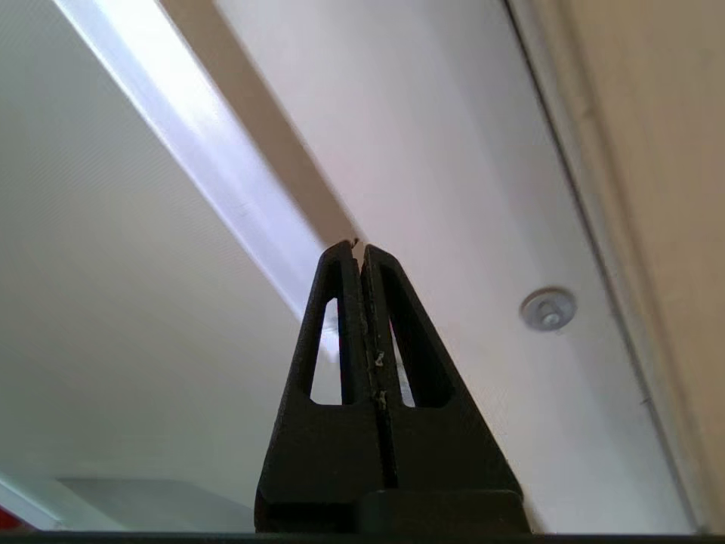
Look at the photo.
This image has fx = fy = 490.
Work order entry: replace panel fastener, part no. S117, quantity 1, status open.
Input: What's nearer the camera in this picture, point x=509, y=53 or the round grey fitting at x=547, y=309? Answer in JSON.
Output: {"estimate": "point x=509, y=53"}
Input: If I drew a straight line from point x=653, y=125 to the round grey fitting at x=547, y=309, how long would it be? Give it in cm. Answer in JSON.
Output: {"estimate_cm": 30.1}
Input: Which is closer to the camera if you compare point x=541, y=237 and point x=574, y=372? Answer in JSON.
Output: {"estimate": "point x=541, y=237"}
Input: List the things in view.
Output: Black gripper fingers, pale panel, round metallic fitting, shiny strip, tan surface
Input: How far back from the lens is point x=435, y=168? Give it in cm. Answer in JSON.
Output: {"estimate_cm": 44.1}
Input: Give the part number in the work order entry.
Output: S117
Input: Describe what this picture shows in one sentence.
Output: A black two-fingered gripper with its fingertips together is in front of a blurry pale panel with a small round metallic fitting, beside a shiny strip and a tan surface.
